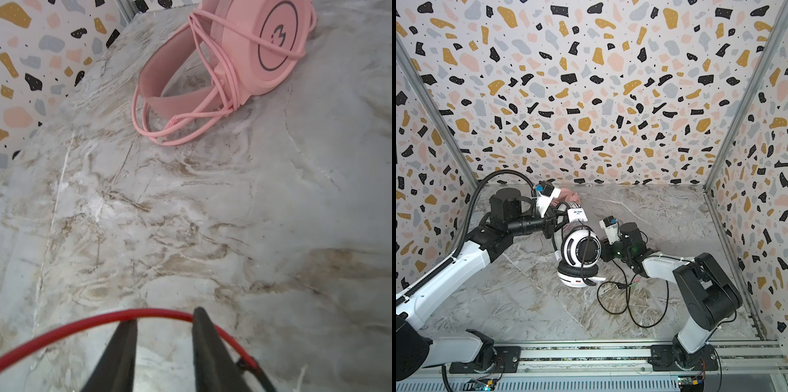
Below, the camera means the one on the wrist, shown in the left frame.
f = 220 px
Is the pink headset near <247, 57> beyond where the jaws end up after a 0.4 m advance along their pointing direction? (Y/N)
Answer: N.
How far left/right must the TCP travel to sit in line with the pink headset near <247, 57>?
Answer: About 7.9 cm to the right, I think.
